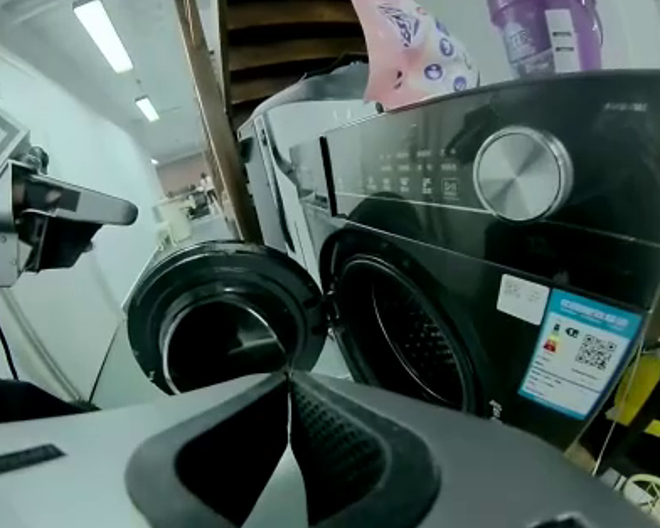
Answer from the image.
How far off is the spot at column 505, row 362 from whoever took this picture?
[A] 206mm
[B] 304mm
[A] 206mm
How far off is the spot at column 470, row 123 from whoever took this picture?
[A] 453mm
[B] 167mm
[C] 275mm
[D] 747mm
[B] 167mm
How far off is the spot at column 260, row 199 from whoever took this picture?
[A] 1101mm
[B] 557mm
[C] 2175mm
[A] 1101mm
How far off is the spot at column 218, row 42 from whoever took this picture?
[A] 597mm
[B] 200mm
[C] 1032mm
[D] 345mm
[C] 1032mm
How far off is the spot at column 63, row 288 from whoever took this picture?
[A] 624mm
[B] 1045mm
[B] 1045mm
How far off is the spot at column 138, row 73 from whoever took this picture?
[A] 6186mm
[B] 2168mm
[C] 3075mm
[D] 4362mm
[B] 2168mm
